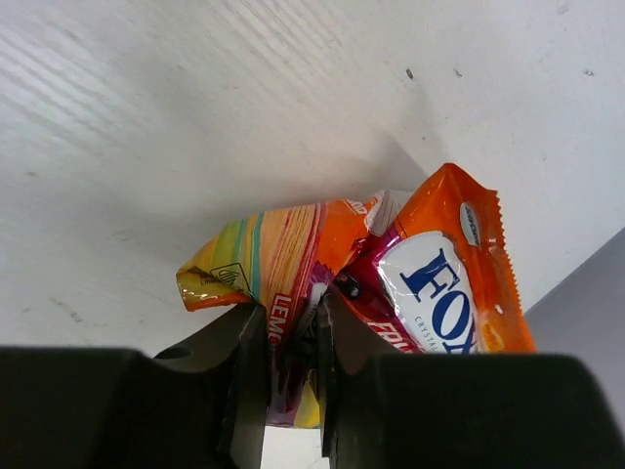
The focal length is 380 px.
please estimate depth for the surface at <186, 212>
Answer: 14.6 cm
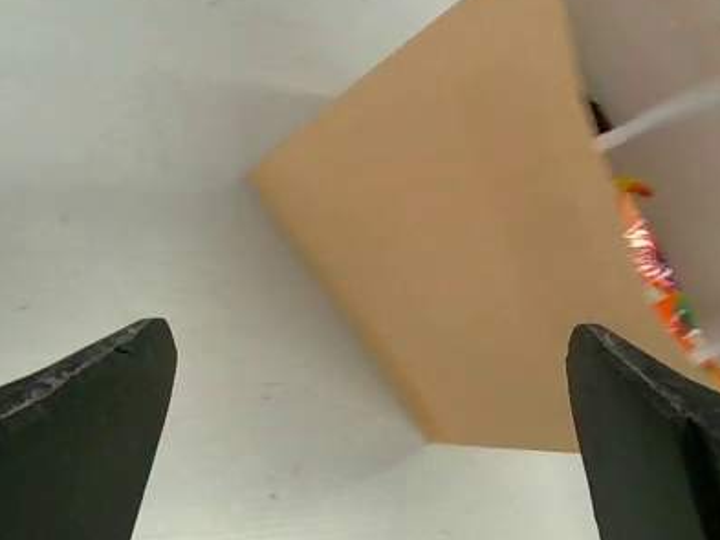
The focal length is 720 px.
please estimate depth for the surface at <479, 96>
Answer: 25.3 cm
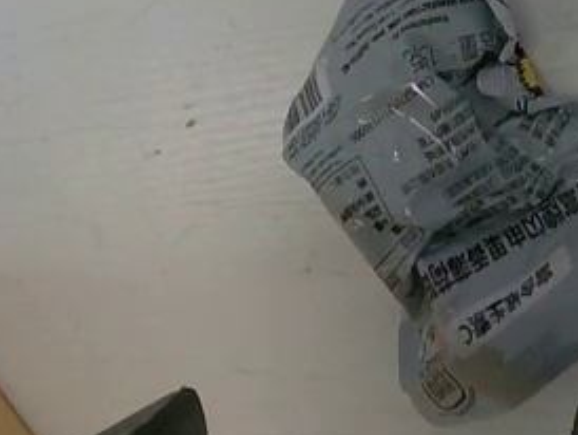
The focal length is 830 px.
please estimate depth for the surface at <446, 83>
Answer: 16.5 cm
